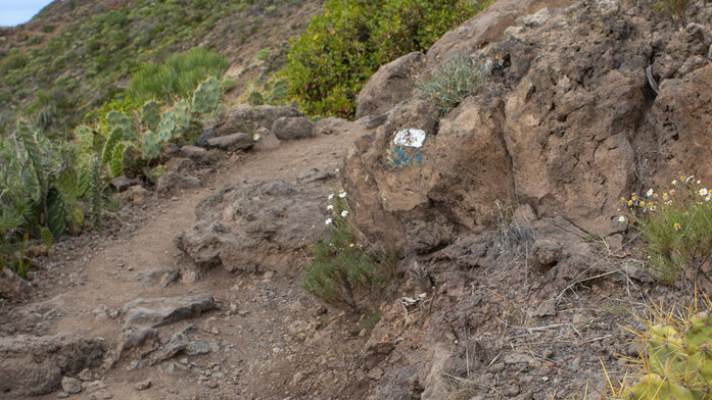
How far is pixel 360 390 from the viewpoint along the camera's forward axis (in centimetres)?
447

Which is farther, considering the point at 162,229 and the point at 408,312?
the point at 162,229

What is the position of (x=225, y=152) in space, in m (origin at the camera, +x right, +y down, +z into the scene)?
(-1.36, -0.50, 8.91)

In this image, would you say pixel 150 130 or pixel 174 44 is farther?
pixel 174 44

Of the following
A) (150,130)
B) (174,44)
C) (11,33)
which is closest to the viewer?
(150,130)

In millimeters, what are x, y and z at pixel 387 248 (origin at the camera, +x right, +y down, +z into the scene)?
(208, 307, 5250)

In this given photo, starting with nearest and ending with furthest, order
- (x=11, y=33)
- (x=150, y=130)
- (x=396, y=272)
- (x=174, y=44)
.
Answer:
(x=396, y=272)
(x=150, y=130)
(x=174, y=44)
(x=11, y=33)

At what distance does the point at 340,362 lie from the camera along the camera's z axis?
4.86m

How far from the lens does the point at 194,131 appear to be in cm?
927

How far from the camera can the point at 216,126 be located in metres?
9.30

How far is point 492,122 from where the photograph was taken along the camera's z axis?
481 cm

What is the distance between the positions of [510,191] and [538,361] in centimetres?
146

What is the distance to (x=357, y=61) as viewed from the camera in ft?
33.9

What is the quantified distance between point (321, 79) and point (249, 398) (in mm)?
6344

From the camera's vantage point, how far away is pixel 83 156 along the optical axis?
8.83 metres

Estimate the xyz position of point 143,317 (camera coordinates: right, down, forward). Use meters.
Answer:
(-1.40, 0.79, 5.65)

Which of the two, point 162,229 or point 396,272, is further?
point 162,229

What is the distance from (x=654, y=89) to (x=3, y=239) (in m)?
5.26

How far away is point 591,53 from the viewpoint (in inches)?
179

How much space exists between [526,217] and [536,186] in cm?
19

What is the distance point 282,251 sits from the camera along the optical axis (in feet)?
20.4

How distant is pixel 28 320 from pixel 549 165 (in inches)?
150

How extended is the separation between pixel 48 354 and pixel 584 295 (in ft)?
10.9
